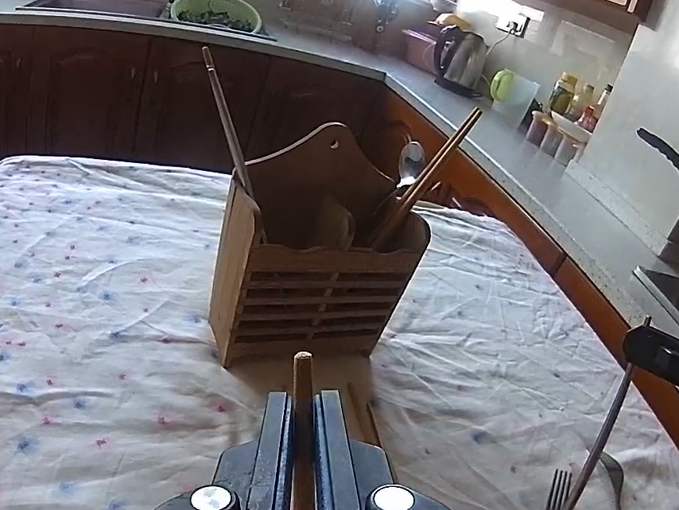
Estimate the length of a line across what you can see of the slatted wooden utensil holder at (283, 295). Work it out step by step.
Physical span ≈ 18.1 cm
Opposite edges: (308, 135), (325, 354)
Span in pixels = √((325 - 308)² + (354 - 135)²) = 220 px
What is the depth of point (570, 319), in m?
0.602
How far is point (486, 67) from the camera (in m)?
1.718
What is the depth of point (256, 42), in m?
1.285
